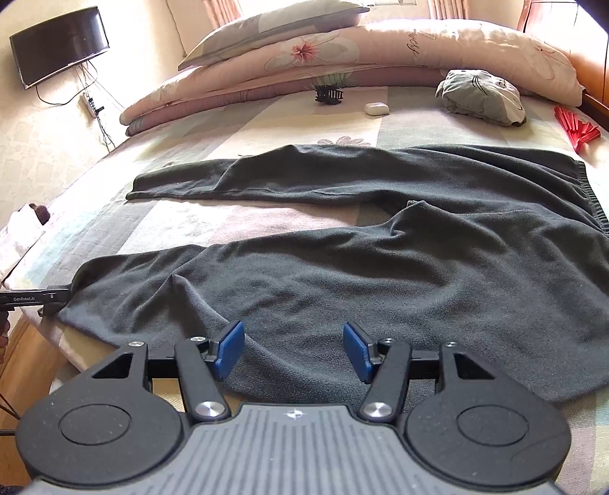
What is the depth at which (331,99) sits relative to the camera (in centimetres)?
63.6

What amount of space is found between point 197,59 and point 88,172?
2.134ft

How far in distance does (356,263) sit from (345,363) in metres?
0.09

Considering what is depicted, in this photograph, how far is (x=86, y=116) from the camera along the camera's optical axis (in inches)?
51.94

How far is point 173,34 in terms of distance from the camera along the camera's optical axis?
1.78 meters

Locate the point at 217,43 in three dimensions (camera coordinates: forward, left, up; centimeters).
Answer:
(77.8, 27.8, 79.1)

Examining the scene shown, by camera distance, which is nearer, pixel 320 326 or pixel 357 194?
pixel 320 326

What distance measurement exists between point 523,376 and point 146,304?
0.35m

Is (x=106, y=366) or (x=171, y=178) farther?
(x=171, y=178)

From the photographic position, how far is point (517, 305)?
0.579 feet

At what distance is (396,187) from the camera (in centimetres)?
29.6

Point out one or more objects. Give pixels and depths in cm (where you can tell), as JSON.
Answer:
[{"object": "folded quilt", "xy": [380, 57], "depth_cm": 61.8}, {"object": "bed", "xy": [266, 126], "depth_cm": 60.9}, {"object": "TV", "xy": [59, 45]}]

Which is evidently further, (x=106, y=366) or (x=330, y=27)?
(x=330, y=27)

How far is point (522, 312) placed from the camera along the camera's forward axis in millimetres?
171

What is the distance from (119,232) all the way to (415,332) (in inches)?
18.35

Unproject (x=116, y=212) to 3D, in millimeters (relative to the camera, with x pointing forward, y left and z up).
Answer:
(489, 361, 101)

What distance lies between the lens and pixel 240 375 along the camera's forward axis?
0.19 m

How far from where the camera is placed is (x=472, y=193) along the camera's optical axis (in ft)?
0.90
